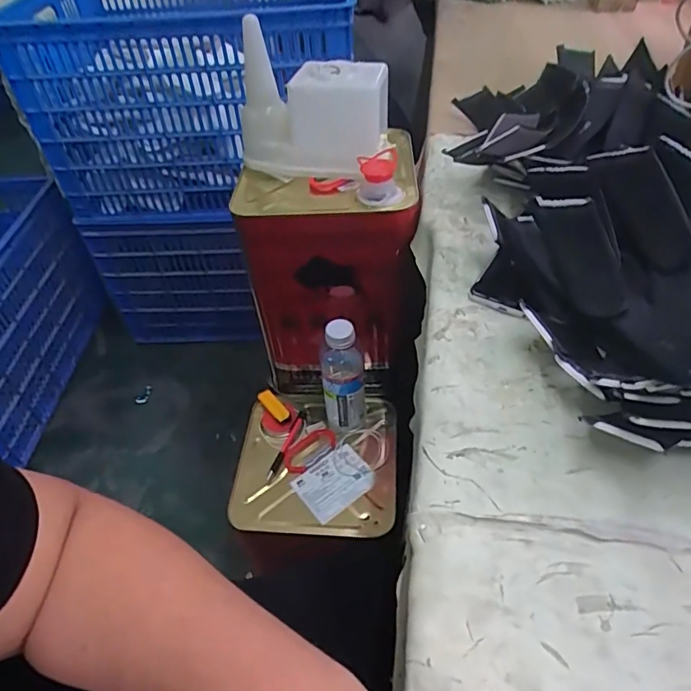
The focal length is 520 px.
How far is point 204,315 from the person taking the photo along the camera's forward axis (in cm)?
147.4

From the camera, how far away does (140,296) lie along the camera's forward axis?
1467mm

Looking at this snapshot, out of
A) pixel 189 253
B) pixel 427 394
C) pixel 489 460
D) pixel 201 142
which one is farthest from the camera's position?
pixel 189 253

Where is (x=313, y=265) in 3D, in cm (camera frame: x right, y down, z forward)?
(-4.3, -11.0, 70.9)

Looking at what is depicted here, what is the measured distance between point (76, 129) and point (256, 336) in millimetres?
667

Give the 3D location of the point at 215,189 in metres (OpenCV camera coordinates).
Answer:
(-0.309, -0.372, 1.239)

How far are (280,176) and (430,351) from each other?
41.1 centimetres

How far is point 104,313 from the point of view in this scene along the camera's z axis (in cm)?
153.8

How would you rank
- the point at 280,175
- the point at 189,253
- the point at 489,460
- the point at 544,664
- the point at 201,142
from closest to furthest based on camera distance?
the point at 544,664 → the point at 489,460 → the point at 280,175 → the point at 201,142 → the point at 189,253

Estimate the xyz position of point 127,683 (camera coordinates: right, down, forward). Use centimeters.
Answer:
(-11.8, 18.2, 28.0)

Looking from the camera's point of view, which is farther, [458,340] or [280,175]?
[280,175]

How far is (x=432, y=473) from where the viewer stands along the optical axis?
386mm

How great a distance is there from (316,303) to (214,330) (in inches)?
32.78

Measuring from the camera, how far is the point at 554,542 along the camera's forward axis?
13.51 inches

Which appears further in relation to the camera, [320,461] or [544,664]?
[320,461]

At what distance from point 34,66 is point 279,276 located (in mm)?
832

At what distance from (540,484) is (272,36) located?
87.2cm

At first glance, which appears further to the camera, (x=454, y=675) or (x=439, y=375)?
(x=439, y=375)

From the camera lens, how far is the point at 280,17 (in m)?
0.870

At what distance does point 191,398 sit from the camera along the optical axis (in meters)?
1.404

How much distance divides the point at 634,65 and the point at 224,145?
81.7 cm

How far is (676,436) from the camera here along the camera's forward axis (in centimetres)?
35.2

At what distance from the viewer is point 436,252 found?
575mm
